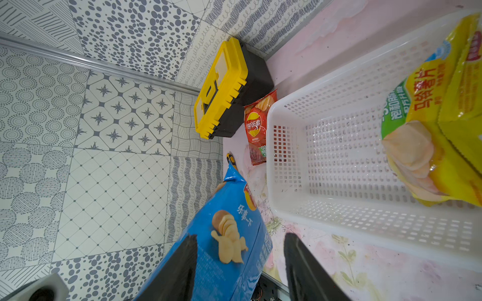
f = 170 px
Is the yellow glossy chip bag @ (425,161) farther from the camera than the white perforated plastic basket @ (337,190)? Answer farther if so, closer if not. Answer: closer
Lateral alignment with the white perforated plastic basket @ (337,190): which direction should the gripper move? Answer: right
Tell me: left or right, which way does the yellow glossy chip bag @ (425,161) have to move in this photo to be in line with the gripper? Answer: left
